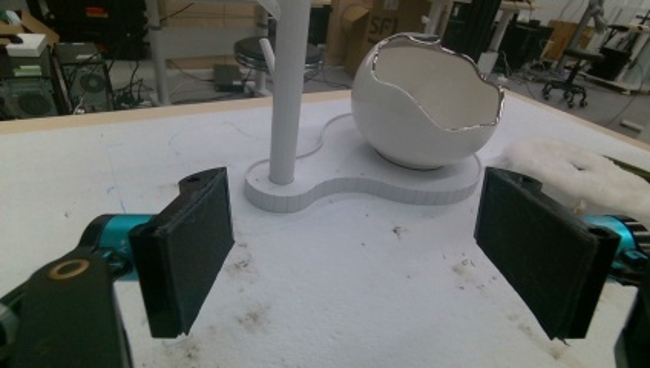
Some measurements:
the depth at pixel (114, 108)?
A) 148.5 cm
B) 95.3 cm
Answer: A
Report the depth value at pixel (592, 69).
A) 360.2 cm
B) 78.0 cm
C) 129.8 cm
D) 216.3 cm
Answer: A
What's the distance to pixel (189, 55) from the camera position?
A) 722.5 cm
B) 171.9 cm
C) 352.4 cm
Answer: B
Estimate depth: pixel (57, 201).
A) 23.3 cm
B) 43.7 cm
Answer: A
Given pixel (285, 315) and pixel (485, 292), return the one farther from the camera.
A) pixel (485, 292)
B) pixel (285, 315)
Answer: A
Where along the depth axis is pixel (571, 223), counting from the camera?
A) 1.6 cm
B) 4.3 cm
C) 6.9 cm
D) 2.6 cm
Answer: C
